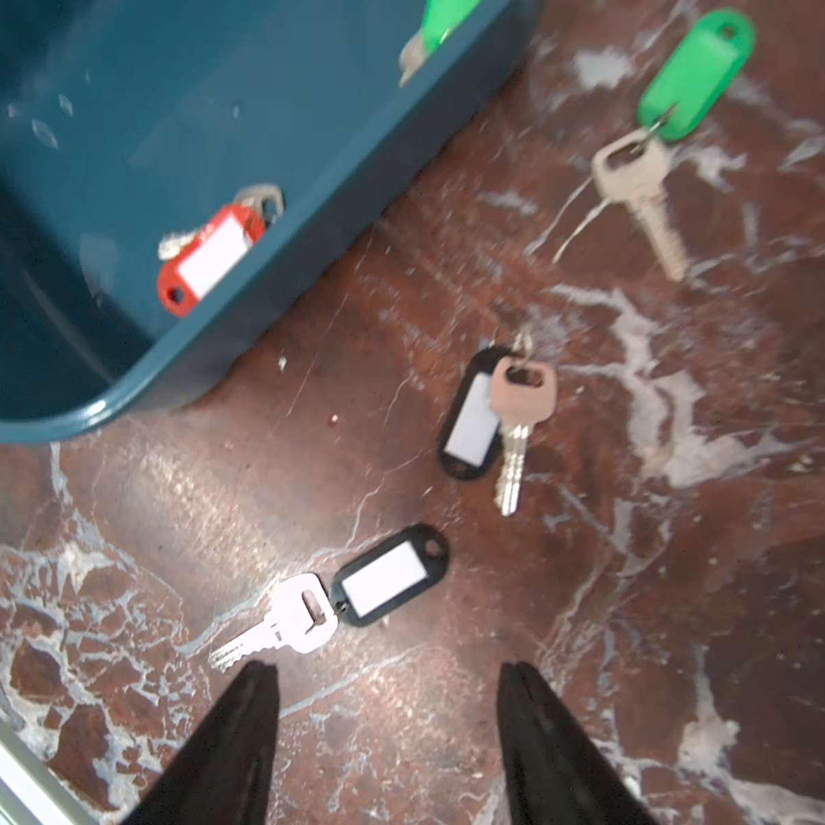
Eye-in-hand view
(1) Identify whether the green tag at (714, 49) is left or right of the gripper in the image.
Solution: Right
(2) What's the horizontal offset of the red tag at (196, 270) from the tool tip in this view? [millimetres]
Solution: 74 mm to the left
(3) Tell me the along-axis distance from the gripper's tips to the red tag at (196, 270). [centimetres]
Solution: 12.0 cm
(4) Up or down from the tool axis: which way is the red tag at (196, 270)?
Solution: Up
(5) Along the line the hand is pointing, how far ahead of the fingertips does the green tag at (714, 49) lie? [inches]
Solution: 5.6 in
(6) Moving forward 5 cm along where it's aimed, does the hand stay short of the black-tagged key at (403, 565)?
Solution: Yes
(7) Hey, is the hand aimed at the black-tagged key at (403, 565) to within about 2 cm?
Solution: No
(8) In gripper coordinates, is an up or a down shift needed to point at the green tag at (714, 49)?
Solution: Up
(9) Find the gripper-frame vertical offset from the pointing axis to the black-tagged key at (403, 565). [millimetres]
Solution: 36 mm down
